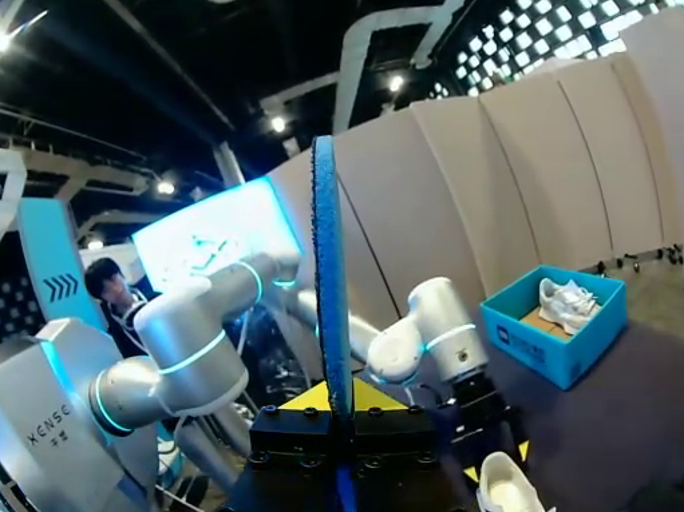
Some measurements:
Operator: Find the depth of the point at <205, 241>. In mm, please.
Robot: 1690mm
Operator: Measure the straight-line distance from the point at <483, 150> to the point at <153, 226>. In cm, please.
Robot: 246cm
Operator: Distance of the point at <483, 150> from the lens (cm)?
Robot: 194cm
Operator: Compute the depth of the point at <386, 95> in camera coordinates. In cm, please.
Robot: 534cm
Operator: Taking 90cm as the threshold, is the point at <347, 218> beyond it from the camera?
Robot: Yes
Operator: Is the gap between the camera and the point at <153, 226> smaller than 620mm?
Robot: No
